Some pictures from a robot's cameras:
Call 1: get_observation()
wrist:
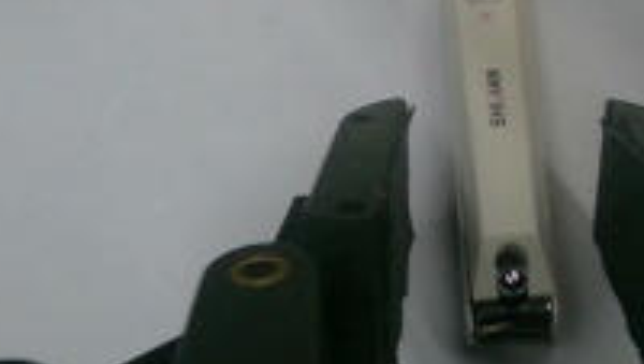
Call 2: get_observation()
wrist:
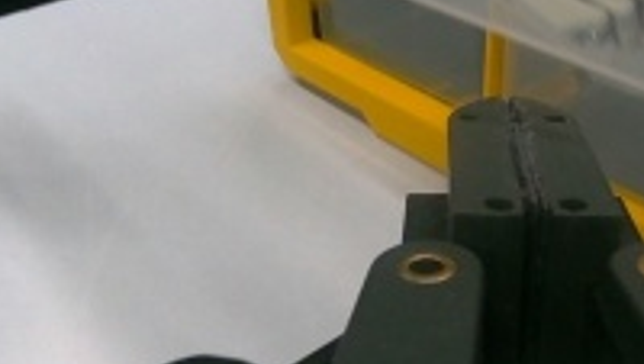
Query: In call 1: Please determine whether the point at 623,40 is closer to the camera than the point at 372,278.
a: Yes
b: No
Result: b
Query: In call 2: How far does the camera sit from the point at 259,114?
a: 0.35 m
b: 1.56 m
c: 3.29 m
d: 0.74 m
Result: a
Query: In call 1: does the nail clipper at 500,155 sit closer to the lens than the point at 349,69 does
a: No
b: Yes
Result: b
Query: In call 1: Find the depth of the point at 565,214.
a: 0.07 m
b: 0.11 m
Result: b
